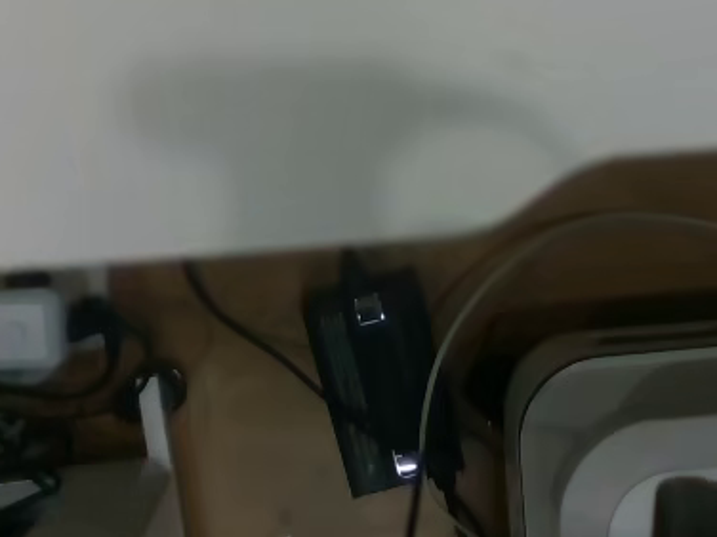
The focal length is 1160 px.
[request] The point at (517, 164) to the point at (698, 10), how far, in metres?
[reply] about 0.083 m
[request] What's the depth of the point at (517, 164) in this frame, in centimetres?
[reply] about 41.5 cm
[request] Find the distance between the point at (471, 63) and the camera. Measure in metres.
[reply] about 0.409 m
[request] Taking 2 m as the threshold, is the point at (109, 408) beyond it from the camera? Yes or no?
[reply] no
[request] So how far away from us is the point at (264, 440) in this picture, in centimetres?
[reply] about 123.3 cm
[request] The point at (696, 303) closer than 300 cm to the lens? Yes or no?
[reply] yes
